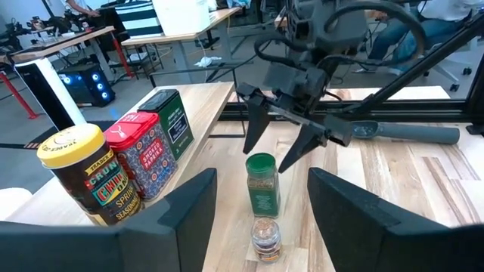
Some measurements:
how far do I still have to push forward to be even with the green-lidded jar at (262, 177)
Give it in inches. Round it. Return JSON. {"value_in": 9}
